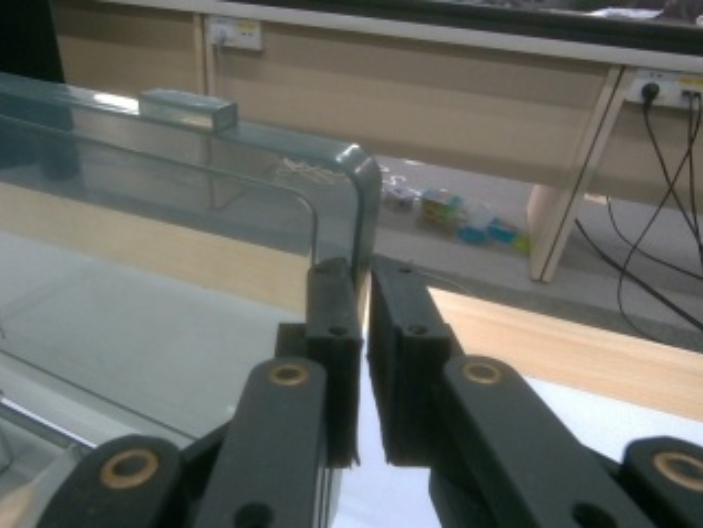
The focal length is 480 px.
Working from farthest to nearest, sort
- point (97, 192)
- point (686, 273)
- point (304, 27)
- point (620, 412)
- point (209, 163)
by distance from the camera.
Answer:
point (686, 273) → point (304, 27) → point (620, 412) → point (97, 192) → point (209, 163)

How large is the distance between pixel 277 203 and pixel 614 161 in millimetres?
1490

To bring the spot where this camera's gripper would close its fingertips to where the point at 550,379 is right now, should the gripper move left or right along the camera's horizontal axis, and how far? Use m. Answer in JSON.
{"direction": "right", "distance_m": 0.129}

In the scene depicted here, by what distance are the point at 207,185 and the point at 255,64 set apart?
1542 mm

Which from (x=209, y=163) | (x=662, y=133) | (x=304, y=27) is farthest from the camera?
(x=304, y=27)

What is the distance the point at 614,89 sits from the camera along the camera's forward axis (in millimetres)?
1290

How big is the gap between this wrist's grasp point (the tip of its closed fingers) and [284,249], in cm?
3.1

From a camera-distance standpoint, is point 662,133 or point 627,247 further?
point 627,247

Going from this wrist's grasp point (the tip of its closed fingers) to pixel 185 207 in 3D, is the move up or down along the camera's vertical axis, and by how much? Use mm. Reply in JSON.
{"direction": "up", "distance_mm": 26}

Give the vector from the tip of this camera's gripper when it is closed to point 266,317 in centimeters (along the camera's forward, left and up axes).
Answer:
(4.3, 2.8, -0.9)

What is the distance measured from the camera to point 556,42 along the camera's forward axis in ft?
4.079

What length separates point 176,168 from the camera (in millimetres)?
135

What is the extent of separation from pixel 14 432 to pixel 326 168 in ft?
0.579

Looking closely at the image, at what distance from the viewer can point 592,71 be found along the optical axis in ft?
4.320

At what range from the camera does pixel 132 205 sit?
6.11 inches

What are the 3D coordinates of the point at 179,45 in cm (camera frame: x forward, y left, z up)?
(151.0, 56.3, 71.3)

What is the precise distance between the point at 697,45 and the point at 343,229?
56.76 inches

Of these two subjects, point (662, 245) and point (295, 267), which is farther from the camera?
point (662, 245)

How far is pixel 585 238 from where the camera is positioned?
6.275 feet

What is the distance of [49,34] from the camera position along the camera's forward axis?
112.7 cm

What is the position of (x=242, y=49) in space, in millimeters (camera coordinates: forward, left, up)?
(1498, 349, 684)

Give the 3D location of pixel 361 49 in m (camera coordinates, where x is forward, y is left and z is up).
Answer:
(1.437, -0.027, 0.644)

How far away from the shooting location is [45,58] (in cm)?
113.5

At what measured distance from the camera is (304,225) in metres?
0.122

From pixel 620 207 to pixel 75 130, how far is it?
228.7cm

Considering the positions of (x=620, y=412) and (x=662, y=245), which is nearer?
(x=620, y=412)

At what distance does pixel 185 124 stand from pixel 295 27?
148.3 cm
